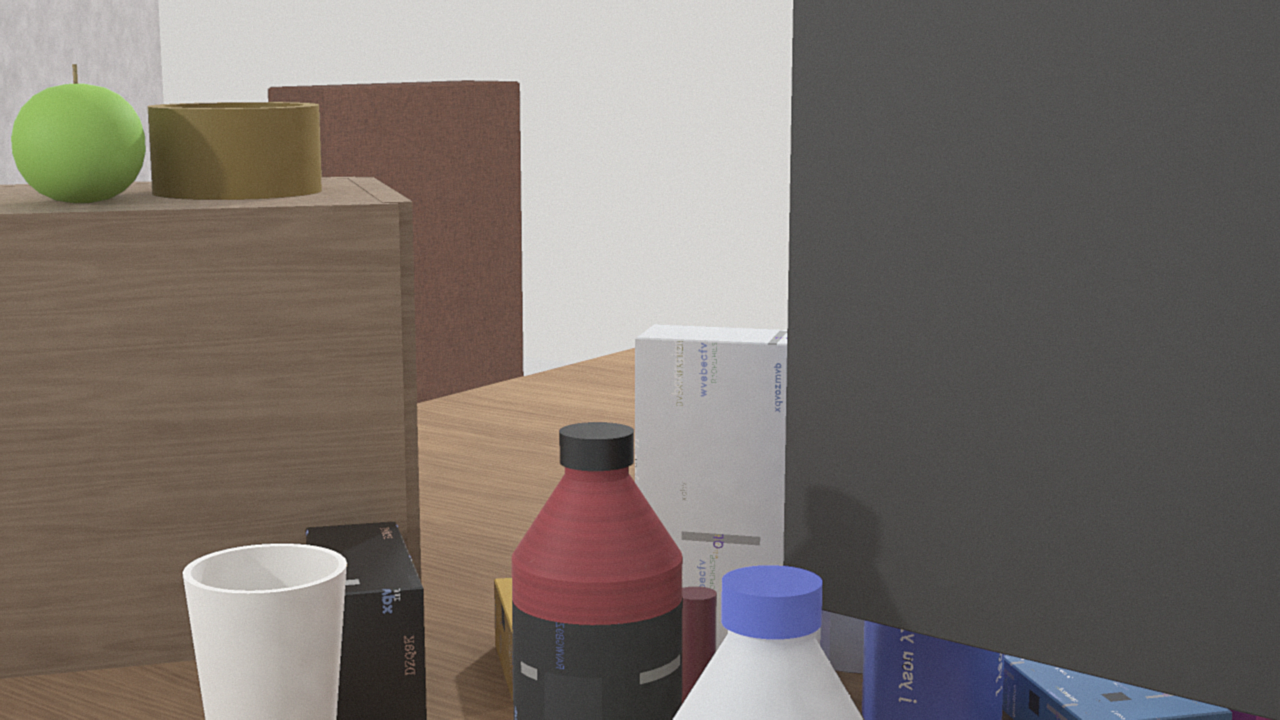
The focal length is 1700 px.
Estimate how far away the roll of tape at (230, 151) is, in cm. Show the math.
Real size ≈ 9.0 cm
Edges: (150, 151), (320, 151)
Size in the image = 320 − 150 = 170 px
Distance from the camera = focal length × real size ÷ size in the image = 1700 × 9.0 ÷ 170 = 90.0 cm
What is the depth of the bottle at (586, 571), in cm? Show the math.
Real size ≈ 6.7 cm
Edges: (512, 571), (682, 571)
Size in the image = 682 − 512 = 170 px
Distance from the camera = focal length × real size ÷ size in the image = 1700 × 6.7 ÷ 170 = 67.0 cm
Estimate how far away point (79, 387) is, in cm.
86.1
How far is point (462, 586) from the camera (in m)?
1.023
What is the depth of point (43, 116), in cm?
85.4
